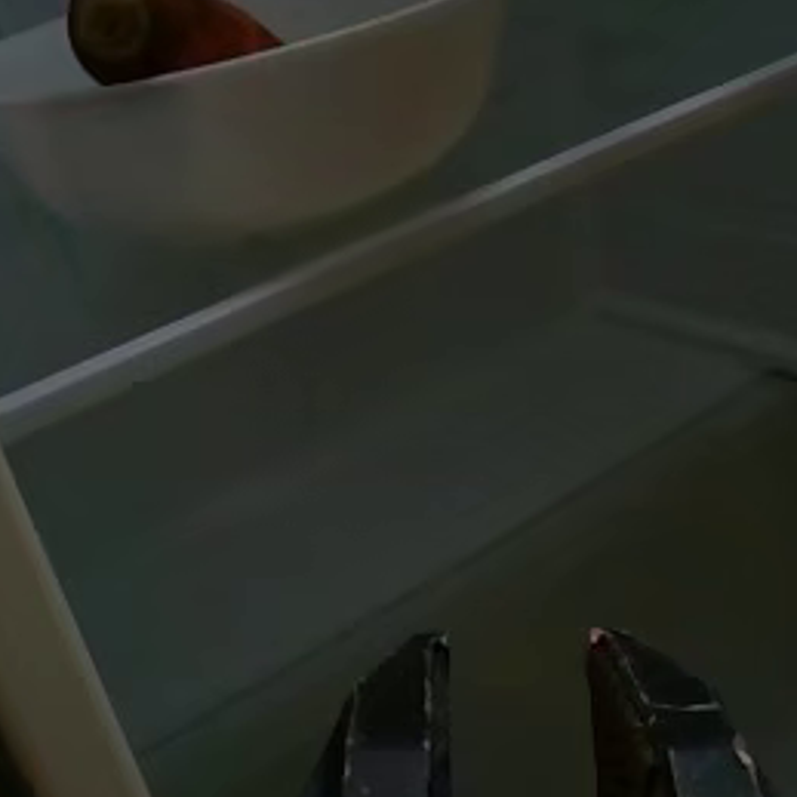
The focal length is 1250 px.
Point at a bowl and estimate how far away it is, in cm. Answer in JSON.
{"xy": [266, 143], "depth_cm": 29.6}
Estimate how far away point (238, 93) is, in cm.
28.6
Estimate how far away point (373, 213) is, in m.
0.322
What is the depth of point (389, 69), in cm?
29.8
